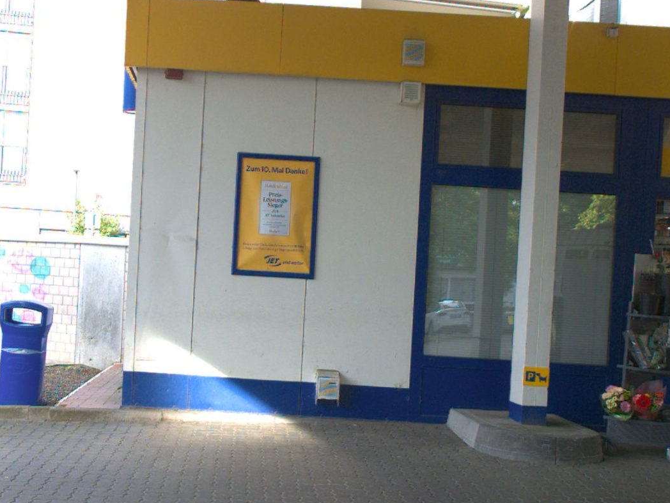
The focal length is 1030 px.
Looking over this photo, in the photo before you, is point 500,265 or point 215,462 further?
point 500,265

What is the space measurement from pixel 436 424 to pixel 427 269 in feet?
4.34

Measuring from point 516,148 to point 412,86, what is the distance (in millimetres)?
1127

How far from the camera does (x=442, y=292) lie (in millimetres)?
9474

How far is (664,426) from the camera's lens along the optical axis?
832cm

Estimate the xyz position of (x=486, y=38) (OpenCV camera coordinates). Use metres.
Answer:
(1.34, -1.80, 9.41)

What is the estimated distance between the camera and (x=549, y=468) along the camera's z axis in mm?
7796

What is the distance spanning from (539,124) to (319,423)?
3066mm

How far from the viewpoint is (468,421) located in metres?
8.85

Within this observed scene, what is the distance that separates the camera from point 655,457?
331 inches

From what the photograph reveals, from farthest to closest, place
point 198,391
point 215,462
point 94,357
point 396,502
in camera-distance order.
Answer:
1. point 94,357
2. point 198,391
3. point 215,462
4. point 396,502

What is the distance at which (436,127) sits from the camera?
9.43 meters

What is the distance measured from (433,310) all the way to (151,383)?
2.61m

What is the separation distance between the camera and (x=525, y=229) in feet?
28.9

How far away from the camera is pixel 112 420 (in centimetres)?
893

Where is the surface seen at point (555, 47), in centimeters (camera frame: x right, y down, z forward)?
(176, -157, 862)

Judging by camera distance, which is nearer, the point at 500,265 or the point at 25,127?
the point at 500,265

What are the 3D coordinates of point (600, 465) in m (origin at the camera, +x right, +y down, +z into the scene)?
(1.98, 1.53, 7.91)

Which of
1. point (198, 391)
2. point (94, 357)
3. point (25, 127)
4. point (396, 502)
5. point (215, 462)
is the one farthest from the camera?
point (25, 127)

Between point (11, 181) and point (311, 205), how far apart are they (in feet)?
105

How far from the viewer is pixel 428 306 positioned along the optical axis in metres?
9.42

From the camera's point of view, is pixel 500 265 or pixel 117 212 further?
pixel 117 212

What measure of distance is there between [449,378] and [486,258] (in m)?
1.09
